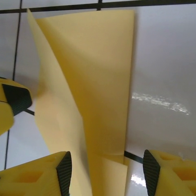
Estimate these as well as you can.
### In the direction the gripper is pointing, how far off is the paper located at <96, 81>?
2 in

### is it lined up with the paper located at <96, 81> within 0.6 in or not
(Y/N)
N

